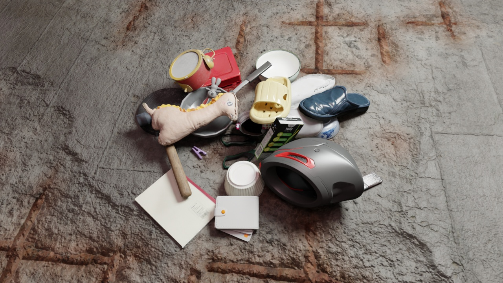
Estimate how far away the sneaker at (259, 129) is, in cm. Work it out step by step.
Edges: (237, 123), (325, 124)
Real size across the line of sight ≈ 25.7 cm
Size in the image = √((325 - 237)² + (124 - 123)²) = 88 px
Focal length ≈ 360 px
Distance from the camera = focal length · real size / size in the image = 360 · 25.7 / 88 = 105.1 cm
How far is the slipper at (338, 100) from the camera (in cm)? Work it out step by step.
Edges: (299, 109), (364, 96)
Real size across the line of sight ≈ 20.3 cm
Size in the image = √((364 - 299)² + (109 - 96)²) = 66 px
Distance from the camera = focal length · real size / size in the image = 360 · 20.3 / 66 = 110.7 cm
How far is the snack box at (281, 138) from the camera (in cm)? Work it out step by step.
Edges: (292, 117), (261, 160)
Real size across the line of sight ≈ 14.7 cm
Size in the image = √((292 - 261)² + (160 - 117)²) = 53 px
Distance from the camera = focal length · real size / size in the image = 360 · 14.7 / 53 = 99.8 cm
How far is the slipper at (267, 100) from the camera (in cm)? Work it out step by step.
Edges: (270, 77), (270, 124)
Real size across the line of sight ≈ 13.6 cm
Size in the image = 124 - 77 = 47 px
Distance from the camera = focal length · real size / size in the image = 360 · 13.6 / 47 = 104.2 cm
